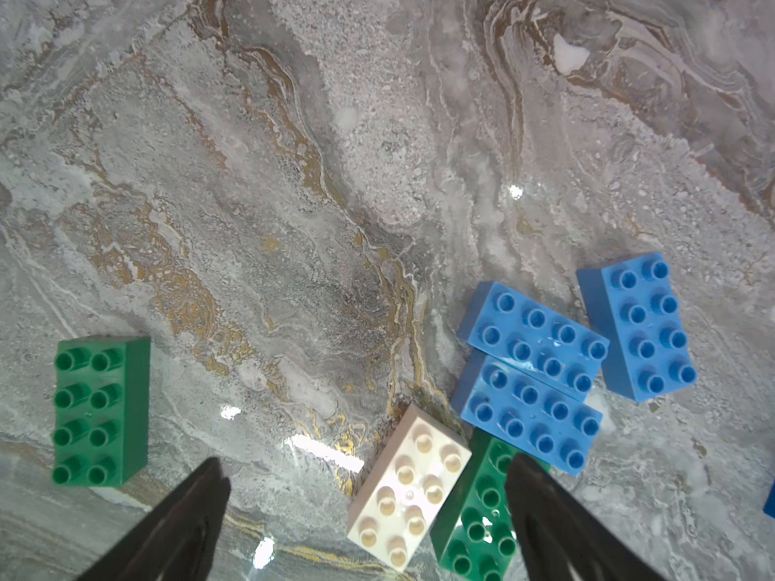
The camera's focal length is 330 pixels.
Q1. Along the line the hand is pointing, how far ahead of the fingertips does the lone green brick at (100, 409) lie? I need it in centimetres. Just the number.
A1. 5

Q2. Need the vertical delta between the gripper's pointing axis and the white brick at (409, 491) in gripper coordinates. I need it in centimetres.
A2. down 6

Q3. How big is the sideways gap from the hand to the white brick at (409, 491), and which way? I need it in centimetres.
A3. right 2

Q4. In which lateral direction, left or right, does the lone green brick at (100, 409) sit relative to the gripper?
A4. left

